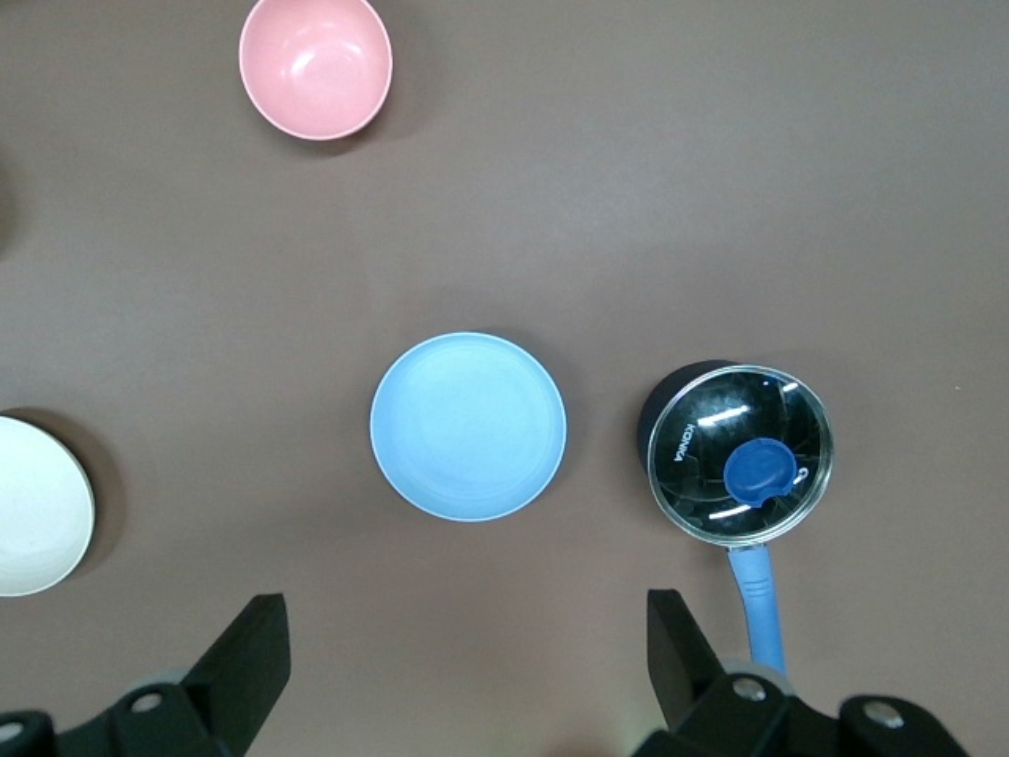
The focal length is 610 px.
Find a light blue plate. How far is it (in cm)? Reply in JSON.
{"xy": [469, 426], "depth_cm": 64.2}
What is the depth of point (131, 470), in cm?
65.6
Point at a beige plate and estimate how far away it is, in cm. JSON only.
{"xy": [32, 505], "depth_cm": 64.0}
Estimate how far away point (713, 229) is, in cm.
60.6
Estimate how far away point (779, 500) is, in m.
0.560
